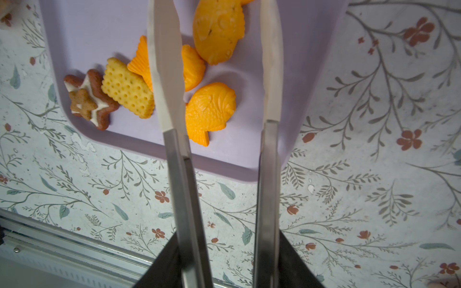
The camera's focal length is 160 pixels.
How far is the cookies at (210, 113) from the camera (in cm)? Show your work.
Real span ≈ 3.5 cm
Edge pixels: (190, 99), (226, 124)
Span in the image = √((226 - 190)² + (124 - 99)²) = 44 px
Depth = focal length × real span / span in the image = 160 × 3.5 / 44 = 12.7 cm
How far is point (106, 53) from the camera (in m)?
0.143
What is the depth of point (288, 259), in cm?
6.8
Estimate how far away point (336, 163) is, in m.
0.152
